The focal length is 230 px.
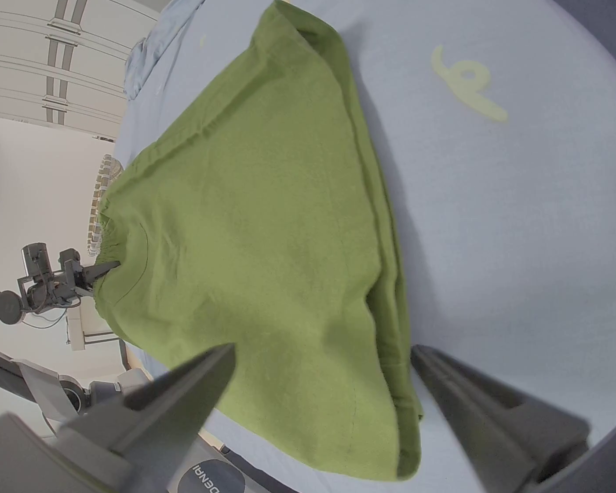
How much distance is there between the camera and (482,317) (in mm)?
73

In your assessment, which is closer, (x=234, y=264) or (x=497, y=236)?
(x=497, y=236)

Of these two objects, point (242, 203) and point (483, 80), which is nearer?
point (483, 80)

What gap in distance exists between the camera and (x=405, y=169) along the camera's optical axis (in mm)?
96

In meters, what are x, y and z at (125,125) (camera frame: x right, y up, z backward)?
(-0.849, 0.542, -0.796)

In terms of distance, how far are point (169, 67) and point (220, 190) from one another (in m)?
0.512

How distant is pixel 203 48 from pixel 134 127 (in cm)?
46.6

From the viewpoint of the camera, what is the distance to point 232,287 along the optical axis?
167 millimetres

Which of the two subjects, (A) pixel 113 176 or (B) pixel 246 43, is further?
(A) pixel 113 176

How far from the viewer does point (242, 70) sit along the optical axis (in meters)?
0.148

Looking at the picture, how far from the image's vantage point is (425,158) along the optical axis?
9.0 cm

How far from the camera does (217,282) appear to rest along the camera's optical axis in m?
0.179

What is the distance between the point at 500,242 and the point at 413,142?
58 millimetres

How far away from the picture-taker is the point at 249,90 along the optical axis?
0.151 metres

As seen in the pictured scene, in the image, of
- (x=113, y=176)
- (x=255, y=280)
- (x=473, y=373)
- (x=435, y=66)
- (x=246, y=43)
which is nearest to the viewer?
(x=473, y=373)

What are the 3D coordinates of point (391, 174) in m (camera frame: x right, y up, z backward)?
(0.039, 0.034, -0.100)

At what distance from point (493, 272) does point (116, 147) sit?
1.456 meters

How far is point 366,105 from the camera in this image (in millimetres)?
108

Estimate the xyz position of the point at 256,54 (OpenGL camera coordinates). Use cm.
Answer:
(-4.1, 14.6, -13.8)

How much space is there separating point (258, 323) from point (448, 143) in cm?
15.1

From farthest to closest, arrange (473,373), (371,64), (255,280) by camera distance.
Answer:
(255,280) → (371,64) → (473,373)

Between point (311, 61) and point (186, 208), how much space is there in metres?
0.175

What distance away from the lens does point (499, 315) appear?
0.069 metres
